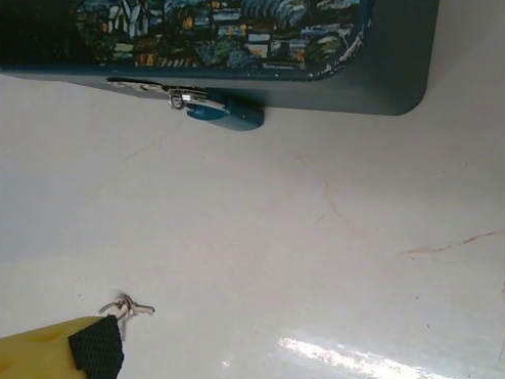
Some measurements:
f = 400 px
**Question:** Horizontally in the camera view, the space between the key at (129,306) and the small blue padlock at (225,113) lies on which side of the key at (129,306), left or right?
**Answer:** right

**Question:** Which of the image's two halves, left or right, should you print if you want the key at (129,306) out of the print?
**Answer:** right

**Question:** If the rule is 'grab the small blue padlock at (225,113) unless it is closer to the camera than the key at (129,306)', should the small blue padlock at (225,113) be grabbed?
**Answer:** no

